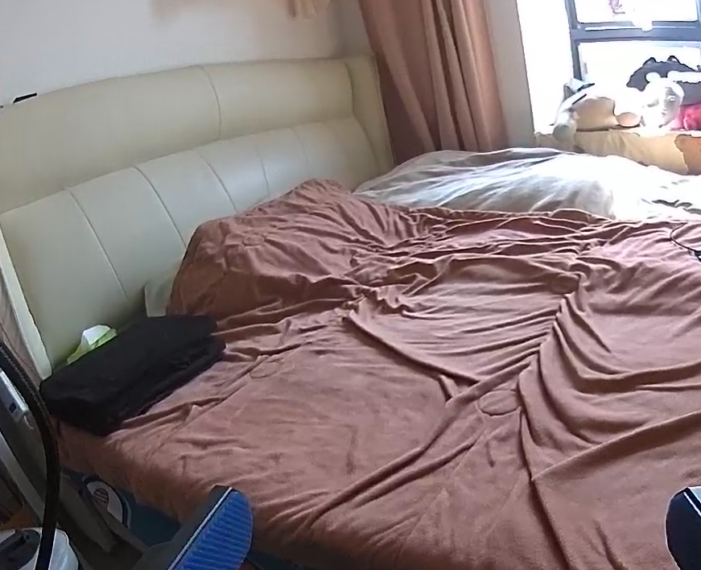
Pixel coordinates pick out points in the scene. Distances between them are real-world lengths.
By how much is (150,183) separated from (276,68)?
1.996 feet

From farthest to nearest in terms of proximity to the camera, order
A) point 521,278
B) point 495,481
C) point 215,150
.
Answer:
point 215,150 → point 521,278 → point 495,481

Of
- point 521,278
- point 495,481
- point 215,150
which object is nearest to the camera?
point 495,481

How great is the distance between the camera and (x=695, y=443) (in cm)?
36.3

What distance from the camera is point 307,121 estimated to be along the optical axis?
5.148 feet

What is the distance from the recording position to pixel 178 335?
2.647 feet

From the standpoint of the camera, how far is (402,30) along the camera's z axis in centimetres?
170.9

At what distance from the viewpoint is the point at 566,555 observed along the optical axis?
0.297m

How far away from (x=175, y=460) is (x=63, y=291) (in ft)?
1.716

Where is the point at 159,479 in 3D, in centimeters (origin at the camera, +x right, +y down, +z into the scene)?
(-23.6, 21.7, 54.6)

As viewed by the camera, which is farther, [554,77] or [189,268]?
[554,77]

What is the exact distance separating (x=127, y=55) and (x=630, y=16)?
5.755 feet

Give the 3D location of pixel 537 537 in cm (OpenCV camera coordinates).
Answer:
(13.4, 18.7, 32.6)

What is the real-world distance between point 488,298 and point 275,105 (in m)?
0.994

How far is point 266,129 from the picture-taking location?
143.1 cm

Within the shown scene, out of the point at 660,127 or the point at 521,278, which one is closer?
the point at 521,278

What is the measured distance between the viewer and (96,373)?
28.89 inches

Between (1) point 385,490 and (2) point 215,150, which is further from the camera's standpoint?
(2) point 215,150

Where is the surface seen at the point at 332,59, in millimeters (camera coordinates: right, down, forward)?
(-94, -806, 1710)

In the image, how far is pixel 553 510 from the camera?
346mm

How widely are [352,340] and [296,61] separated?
3.799 feet

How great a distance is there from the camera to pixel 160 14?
1.219 m

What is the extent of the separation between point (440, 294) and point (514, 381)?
30.6 cm
